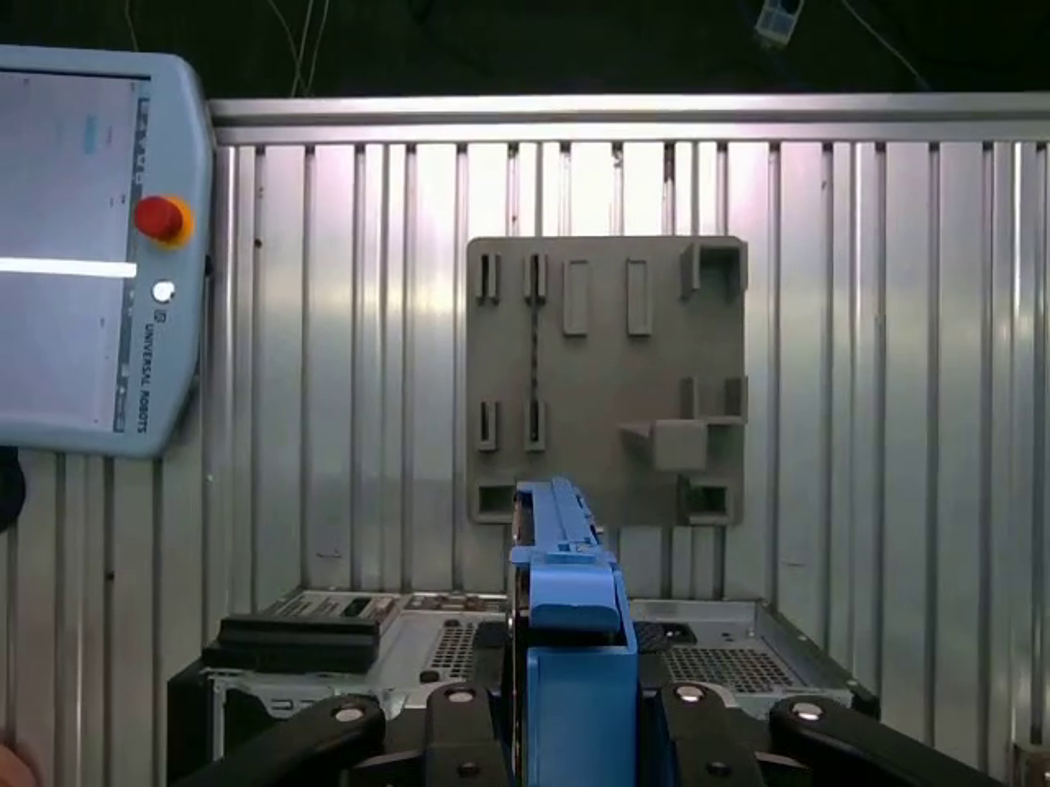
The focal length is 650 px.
The pale grey plastic holder fixture appears at a camera distance of 0.486 metres.
The physical width of the pale grey plastic holder fixture comes out to 0.201 metres.
